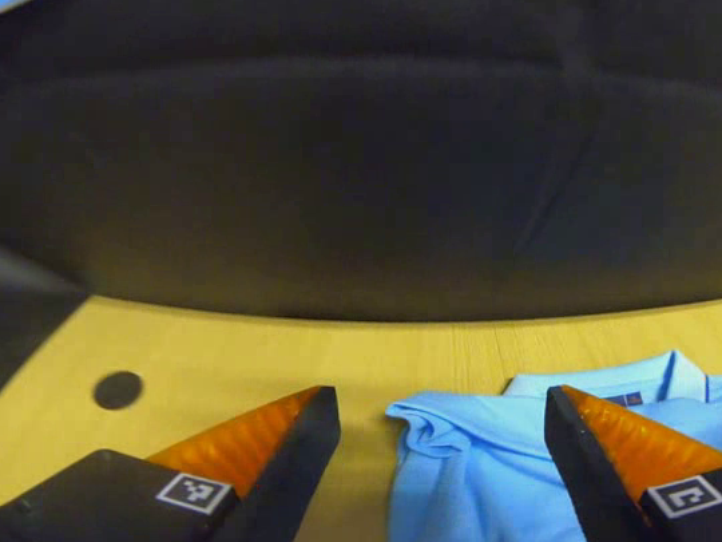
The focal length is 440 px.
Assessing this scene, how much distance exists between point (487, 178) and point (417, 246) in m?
0.076

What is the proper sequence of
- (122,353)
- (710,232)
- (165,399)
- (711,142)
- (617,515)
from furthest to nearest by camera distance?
1. (122,353)
2. (165,399)
3. (710,232)
4. (711,142)
5. (617,515)

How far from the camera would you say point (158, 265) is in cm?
34.5

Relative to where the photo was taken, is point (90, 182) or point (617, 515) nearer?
point (617, 515)

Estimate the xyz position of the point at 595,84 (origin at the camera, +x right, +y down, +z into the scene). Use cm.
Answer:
(11.4, -10.3, 17.3)

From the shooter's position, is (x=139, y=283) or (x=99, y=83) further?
(x=139, y=283)

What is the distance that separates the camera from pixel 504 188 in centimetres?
23.4

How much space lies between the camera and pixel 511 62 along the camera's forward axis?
17.2 cm

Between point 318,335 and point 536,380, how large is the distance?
0.185 m

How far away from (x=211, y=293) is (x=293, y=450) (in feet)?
0.926

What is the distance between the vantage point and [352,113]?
0.206 metres

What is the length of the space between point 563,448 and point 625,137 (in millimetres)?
186

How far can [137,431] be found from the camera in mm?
290

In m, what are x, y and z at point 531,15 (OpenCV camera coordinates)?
(0.072, -0.129, 0.151)

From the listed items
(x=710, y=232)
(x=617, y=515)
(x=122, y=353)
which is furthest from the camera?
(x=122, y=353)

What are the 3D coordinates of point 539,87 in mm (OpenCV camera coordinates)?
(84, -100, 180)

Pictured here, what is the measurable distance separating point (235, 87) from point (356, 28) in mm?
72

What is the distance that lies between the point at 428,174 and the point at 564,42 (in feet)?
0.361

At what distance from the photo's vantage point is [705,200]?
220 millimetres

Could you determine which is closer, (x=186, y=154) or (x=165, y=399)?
(x=186, y=154)

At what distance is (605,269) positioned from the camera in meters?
0.288

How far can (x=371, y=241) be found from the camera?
0.286m

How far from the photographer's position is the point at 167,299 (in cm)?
39.3
